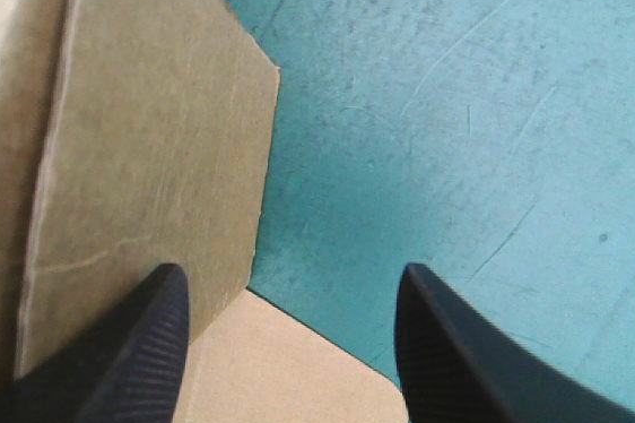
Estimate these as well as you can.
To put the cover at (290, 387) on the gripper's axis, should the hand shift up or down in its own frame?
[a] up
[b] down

b

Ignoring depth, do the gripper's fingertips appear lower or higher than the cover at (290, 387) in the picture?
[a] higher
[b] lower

a

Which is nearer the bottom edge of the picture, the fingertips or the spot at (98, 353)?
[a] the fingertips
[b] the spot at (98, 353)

b

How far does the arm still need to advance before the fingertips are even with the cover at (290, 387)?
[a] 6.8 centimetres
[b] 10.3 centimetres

b

